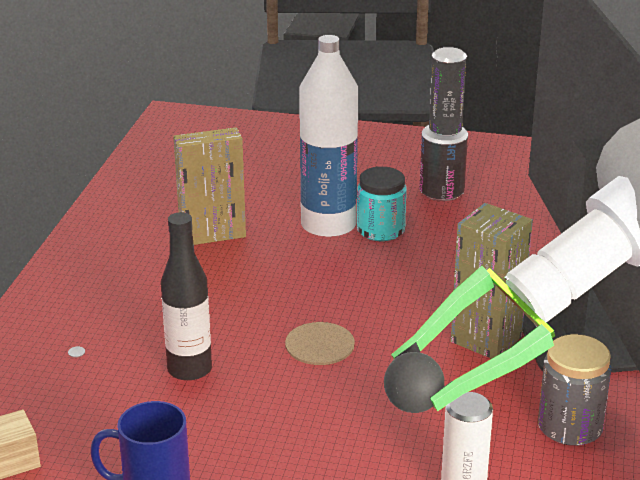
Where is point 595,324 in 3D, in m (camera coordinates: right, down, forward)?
(0.383, 0.117, 1.849)

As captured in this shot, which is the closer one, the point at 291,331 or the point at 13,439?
the point at 13,439

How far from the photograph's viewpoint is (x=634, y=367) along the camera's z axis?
1770 mm

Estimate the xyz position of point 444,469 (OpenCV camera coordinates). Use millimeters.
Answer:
(144, 265, 1539)

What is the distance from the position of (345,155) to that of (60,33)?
9.409 feet

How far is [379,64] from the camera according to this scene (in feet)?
10.794

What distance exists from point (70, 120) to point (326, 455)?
262.9 centimetres

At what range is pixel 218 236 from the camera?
6.742 ft

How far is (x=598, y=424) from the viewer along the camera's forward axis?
64.31 inches

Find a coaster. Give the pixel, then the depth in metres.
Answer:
(320, 343), 1.823 metres

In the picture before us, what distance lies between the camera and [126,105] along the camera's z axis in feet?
13.626

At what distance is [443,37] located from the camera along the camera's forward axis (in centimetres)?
363.2

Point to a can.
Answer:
(447, 91)

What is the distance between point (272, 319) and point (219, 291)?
10.7 centimetres

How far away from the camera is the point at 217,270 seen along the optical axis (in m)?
1.989

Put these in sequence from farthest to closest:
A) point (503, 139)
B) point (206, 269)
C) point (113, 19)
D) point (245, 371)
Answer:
point (113, 19) → point (503, 139) → point (206, 269) → point (245, 371)

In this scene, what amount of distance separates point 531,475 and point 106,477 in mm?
505

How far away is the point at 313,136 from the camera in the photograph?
1.989 m
